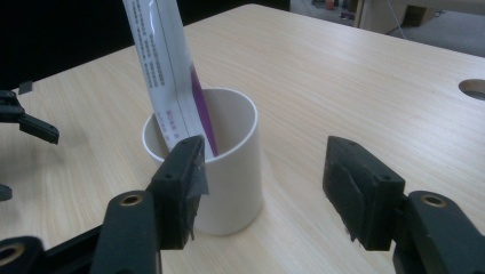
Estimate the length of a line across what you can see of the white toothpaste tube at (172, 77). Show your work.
True size ≈ 3.2 cm
Endpoints: (146, 85), (195, 71)
Size in pixels = √((195 − 146)² + (85 − 71)²) = 51 px
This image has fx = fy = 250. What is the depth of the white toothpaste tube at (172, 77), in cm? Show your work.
Depth = focal length × true size ÷ size in pixels = 250 × 3.2 ÷ 51 = 15.7 cm
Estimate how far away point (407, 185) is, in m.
0.219
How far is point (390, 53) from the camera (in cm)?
39.0
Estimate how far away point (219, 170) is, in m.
0.146
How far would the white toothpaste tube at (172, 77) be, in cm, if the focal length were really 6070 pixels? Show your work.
Depth = focal length × true size ÷ size in pixels = 6070 × 3.2 ÷ 51 = 380.9 cm
